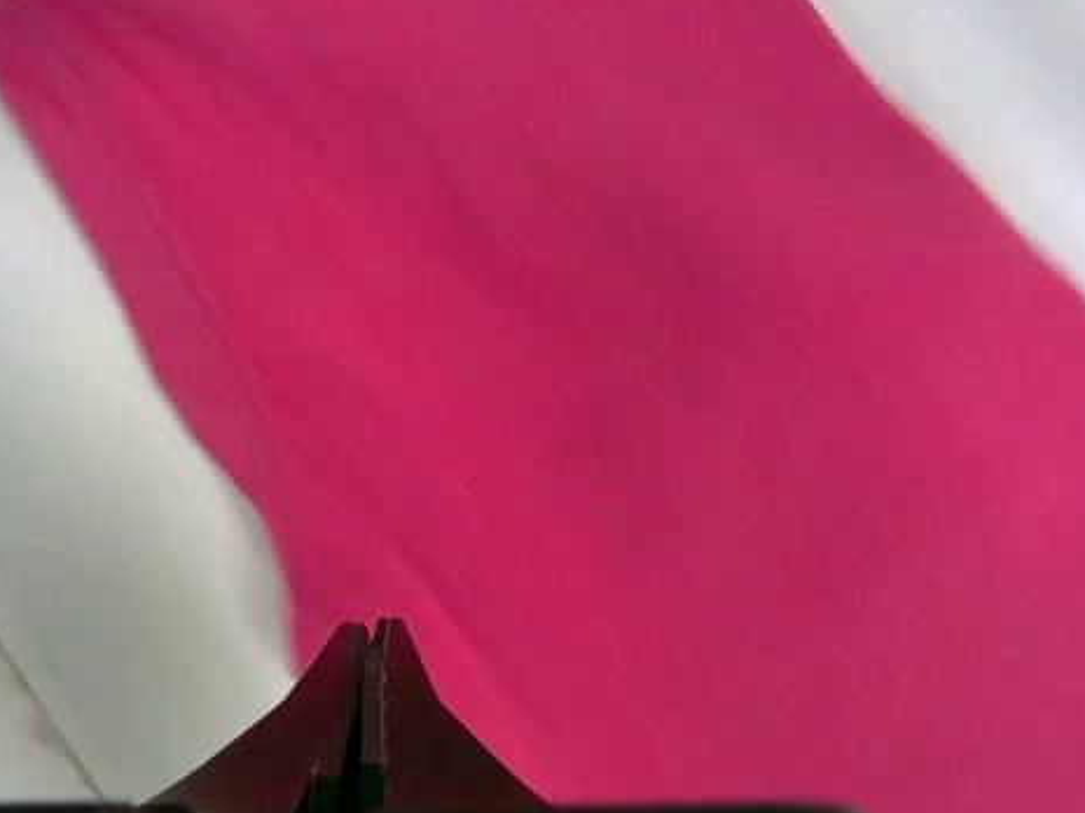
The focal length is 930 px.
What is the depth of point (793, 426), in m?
0.297
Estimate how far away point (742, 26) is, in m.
0.304
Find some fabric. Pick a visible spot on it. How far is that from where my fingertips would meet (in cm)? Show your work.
Where the fingertips would meet: at (374, 640), depth: about 14.9 cm
Fabric: at (606, 356), depth: about 30.7 cm
Ahead = object depth - fingertip depth = 30.7 - 14.9 = 15.8 cm
Right of the fingertips: about 7.2 cm
Down from the fingertips: about -7.4 cm
Total distance = sqrt(ahead^2 + right^2 + down^2) = sqrt(15.8^2 + 7.2^2 + (-7.4)^2) = 18.9 cm
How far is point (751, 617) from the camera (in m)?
0.298
